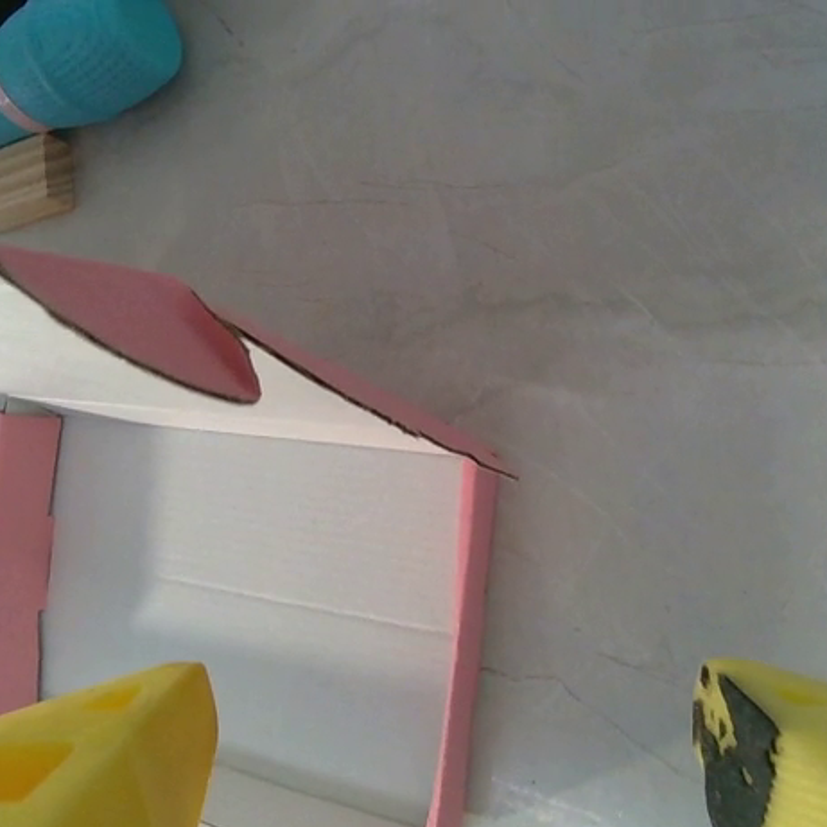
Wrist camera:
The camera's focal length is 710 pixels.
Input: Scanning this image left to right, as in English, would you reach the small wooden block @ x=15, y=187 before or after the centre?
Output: Before
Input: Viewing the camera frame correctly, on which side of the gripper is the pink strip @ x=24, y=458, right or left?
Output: Left
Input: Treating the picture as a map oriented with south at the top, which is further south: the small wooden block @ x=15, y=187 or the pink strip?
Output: The small wooden block
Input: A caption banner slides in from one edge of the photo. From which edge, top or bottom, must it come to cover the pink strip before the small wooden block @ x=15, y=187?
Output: Bottom
